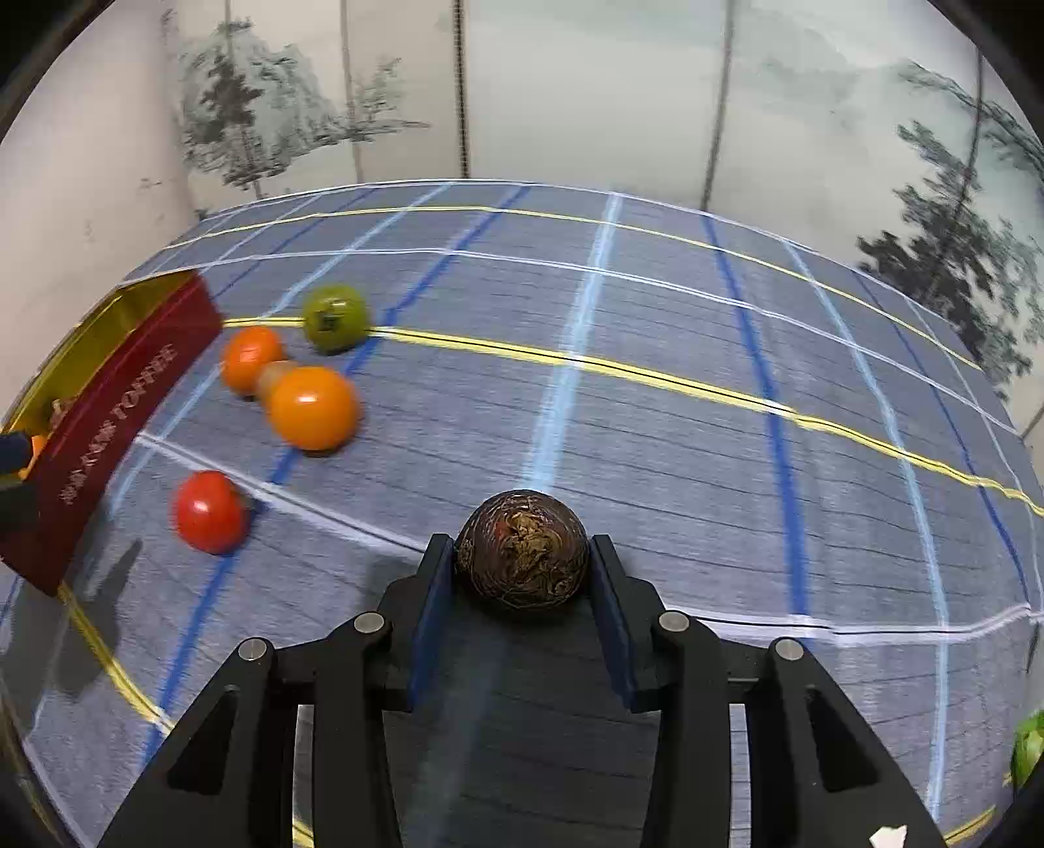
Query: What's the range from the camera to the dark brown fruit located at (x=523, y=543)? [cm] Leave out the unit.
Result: 10.3
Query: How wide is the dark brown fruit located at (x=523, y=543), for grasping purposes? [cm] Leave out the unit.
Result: 3.7
